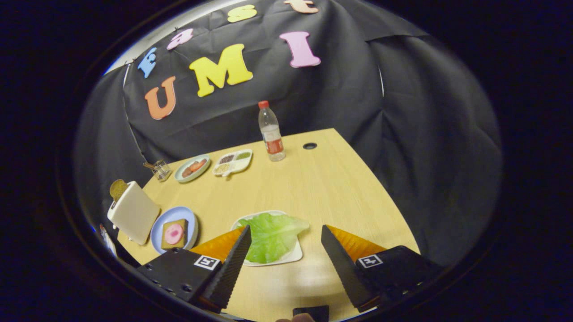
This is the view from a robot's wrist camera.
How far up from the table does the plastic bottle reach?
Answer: roughly 23 centimeters
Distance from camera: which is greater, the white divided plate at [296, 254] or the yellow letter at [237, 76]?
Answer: the yellow letter
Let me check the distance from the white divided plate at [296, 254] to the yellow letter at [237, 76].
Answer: roughly 89 centimeters
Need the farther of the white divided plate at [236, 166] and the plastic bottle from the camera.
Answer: the white divided plate
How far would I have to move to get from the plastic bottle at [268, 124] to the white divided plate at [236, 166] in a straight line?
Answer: roughly 22 centimeters
